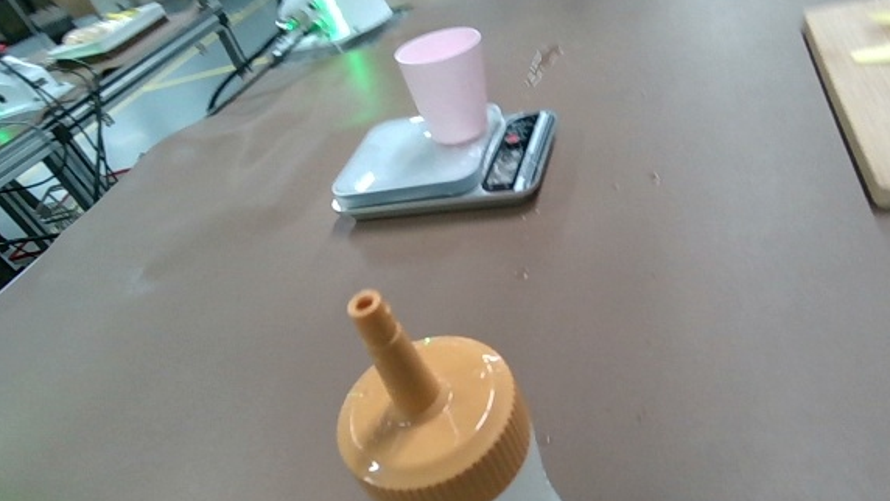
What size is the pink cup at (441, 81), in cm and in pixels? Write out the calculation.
Actual span: about 10.3 cm
Opposite edges: (437, 31), (447, 144)
Span in the image = sqrt((447 - 437)^2 + (144 - 31)^2) = 113 px
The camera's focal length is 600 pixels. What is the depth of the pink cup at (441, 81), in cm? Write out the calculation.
Depth = focal length * actual span / span in the image = 600 * 10.3 / 113 = 54.7 cm
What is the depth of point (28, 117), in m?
1.416
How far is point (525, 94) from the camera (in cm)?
69.8
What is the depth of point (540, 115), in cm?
59.7
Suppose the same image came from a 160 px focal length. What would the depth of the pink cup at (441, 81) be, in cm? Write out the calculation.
Depth = focal length * actual span / span in the image = 160 * 10.3 / 113 = 14.6 cm
